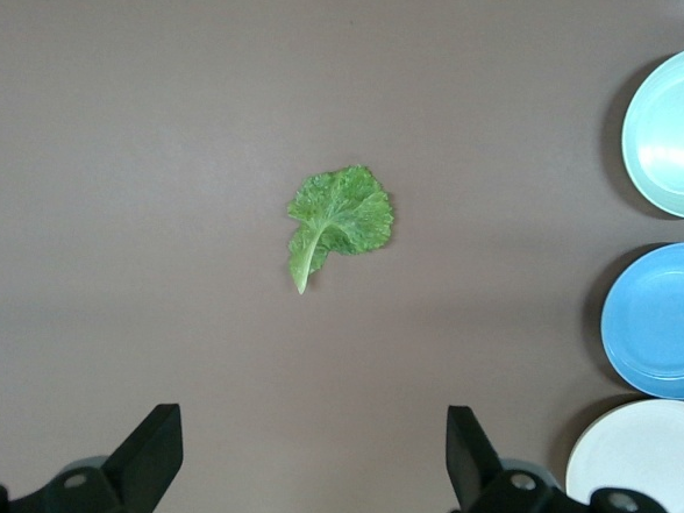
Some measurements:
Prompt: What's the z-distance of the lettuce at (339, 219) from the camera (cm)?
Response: About 56.3 cm.

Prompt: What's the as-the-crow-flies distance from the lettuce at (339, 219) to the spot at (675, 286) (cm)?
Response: About 42.5 cm.

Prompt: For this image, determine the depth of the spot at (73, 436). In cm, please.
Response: About 64.1 cm.

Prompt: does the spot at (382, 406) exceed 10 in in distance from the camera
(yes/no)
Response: Yes.

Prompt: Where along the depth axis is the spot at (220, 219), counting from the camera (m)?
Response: About 0.592 m.

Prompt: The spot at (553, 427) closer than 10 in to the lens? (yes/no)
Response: No.

